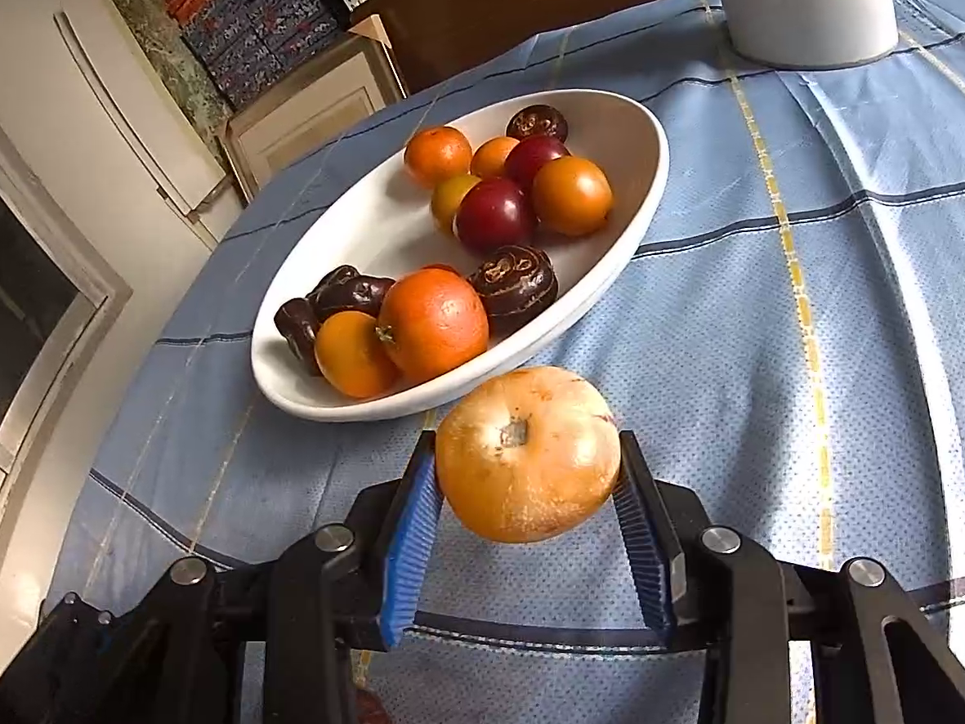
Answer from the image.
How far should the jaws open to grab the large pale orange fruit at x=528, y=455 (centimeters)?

About 4 cm

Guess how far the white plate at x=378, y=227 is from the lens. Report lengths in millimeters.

About 346 mm

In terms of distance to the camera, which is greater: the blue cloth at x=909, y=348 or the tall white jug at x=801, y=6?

The tall white jug

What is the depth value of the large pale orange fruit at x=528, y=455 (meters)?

About 0.10 m

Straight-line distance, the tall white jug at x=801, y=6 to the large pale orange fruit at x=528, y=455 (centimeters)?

About 33 cm

